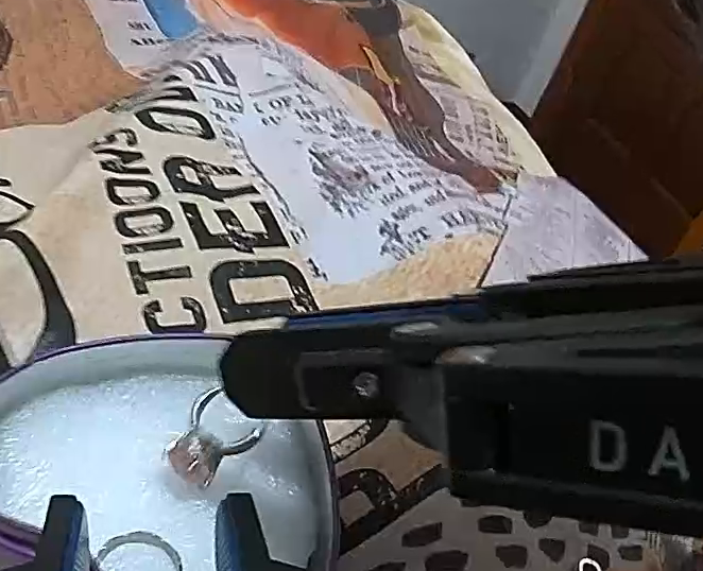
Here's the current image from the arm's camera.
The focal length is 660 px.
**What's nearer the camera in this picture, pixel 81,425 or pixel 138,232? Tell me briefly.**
It's pixel 81,425.

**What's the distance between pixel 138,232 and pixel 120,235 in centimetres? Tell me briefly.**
My estimate is 0.7cm.

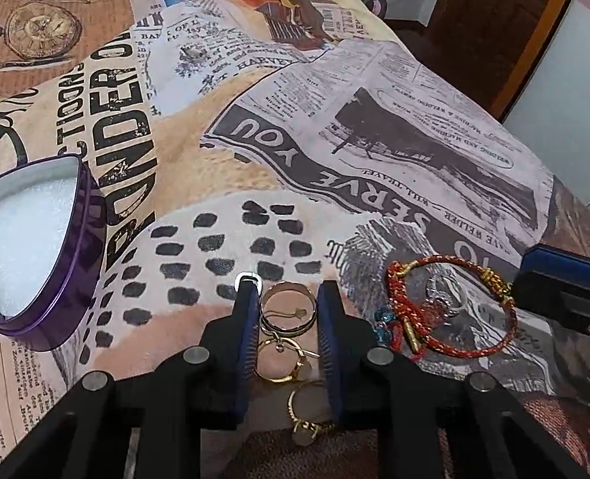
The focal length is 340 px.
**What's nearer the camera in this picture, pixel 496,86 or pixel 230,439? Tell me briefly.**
It's pixel 230,439.

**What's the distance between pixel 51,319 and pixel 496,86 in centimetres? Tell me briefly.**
My estimate is 204.9cm.

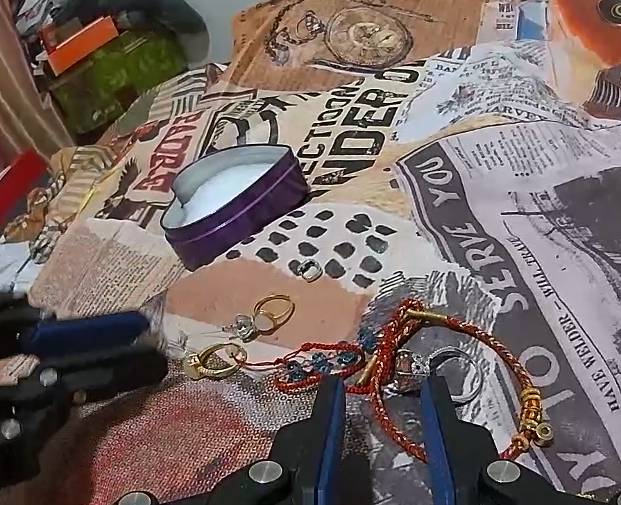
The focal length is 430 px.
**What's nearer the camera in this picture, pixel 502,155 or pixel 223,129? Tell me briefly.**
It's pixel 502,155.

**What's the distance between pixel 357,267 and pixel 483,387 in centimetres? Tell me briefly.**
My estimate is 8.1cm.

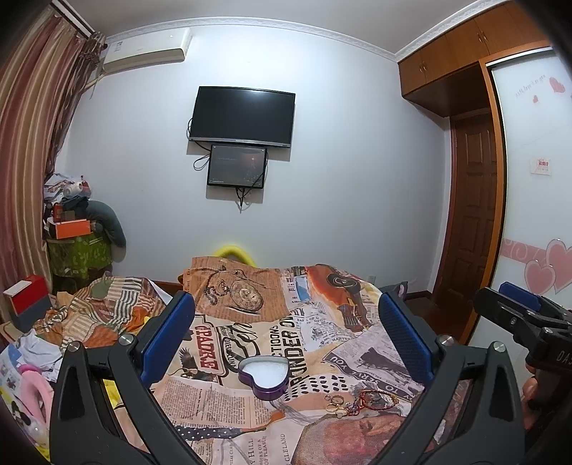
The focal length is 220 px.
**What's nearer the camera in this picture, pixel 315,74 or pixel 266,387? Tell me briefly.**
It's pixel 266,387.

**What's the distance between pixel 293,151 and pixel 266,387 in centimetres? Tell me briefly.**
My estimate is 153.2cm.

